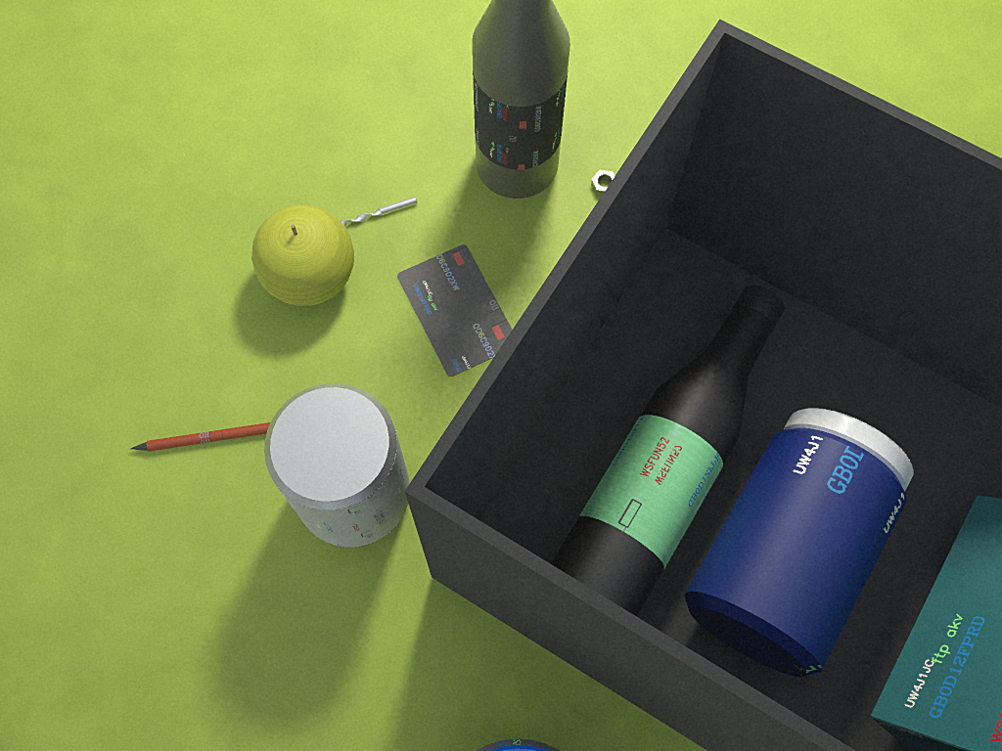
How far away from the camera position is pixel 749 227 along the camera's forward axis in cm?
72.6

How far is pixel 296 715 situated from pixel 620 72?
50.8 cm

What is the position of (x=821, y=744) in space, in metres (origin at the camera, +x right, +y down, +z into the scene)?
(0.132, 0.153, 0.460)

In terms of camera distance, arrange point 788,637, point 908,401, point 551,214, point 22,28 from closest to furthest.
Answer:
point 788,637
point 908,401
point 551,214
point 22,28

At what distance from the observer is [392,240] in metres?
0.785

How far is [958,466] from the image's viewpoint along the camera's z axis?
2.382 ft

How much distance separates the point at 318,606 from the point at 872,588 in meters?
0.347

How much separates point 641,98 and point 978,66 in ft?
0.840

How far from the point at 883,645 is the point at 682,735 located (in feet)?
0.449

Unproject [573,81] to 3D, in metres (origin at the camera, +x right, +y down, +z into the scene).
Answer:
(0.054, -0.219, 0.831)

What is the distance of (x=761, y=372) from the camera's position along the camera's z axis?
0.748 m

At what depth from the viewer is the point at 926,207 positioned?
0.611m

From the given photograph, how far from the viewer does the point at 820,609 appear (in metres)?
0.614

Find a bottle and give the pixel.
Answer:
[668,462]

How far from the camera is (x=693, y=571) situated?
70.2cm

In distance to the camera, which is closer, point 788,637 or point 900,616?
point 788,637

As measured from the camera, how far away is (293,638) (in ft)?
2.262

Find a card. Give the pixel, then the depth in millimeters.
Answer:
(456, 309), 766 millimeters

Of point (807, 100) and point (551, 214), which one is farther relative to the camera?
point (551, 214)
